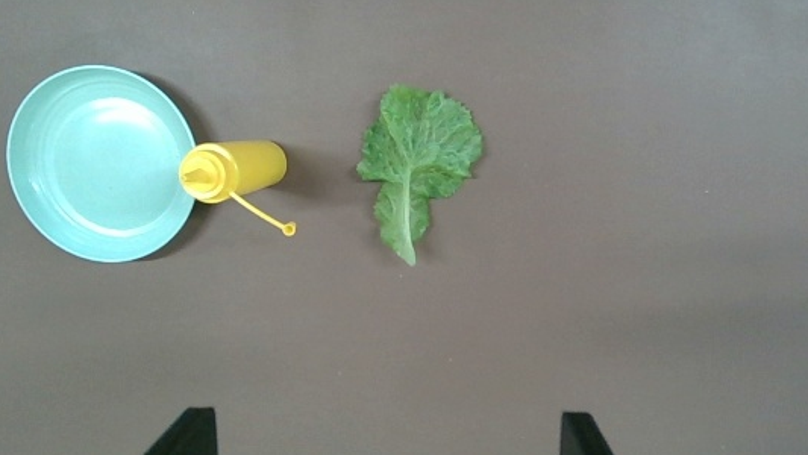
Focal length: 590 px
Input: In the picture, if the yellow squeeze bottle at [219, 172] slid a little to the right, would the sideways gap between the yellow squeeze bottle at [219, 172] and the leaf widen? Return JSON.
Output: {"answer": "no"}
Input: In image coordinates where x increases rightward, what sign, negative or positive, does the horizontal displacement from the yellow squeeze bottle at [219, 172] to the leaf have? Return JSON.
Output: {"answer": "positive"}
